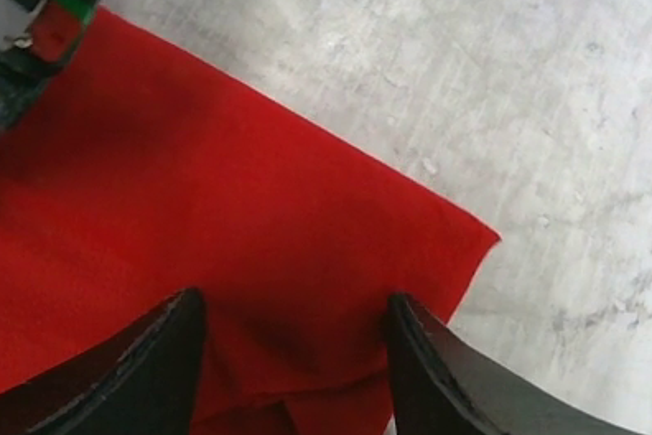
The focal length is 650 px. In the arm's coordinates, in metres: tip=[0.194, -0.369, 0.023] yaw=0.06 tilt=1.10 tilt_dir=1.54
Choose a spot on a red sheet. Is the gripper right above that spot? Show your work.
Red sheet: at (153, 177)
Where the gripper would land: (294, 304)
Gap right in the picture ≈ -0.033 m
Gap up in the picture ≈ 0.029 m
Picture right, in the arm's axes = (cos(yaw), sin(yaw)) = (cos(0.06), sin(0.06)) = (0.998, 0.060)
Picture up, in the arm's axes = (-sin(yaw), cos(yaw)) = (-0.060, 0.998)
Move = gap right * picture right + gap up * picture up = -0.033 * (0.998, 0.060) + 0.029 * (-0.060, 0.998) = (-0.035, 0.027) m
Target = tip + move = (0.194, -0.369) + (-0.035, 0.027) = (0.159, -0.342) m
Length of the move = sqrt((-0.035)^2 + 0.027^2) = 0.044 m
Lined up (within 0.02 m)? 0.044 >= 0.02, so no
